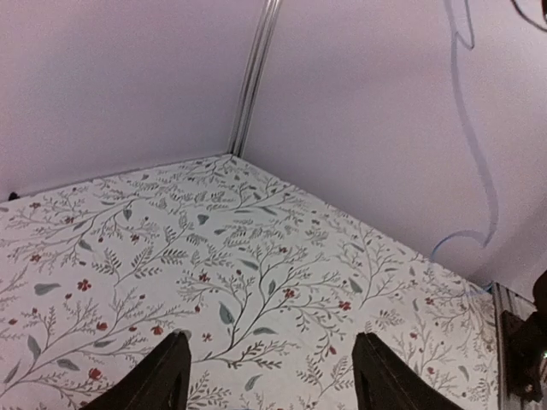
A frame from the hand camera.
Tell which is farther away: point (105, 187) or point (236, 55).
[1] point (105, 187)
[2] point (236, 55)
2
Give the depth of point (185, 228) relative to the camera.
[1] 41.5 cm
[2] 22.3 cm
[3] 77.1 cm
1
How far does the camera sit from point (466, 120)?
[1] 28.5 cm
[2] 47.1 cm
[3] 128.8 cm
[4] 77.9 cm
2
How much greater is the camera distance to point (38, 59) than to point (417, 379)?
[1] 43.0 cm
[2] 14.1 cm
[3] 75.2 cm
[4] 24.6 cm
4
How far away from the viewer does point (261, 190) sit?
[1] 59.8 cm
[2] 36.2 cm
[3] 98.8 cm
1
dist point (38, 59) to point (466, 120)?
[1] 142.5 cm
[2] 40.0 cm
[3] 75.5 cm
3
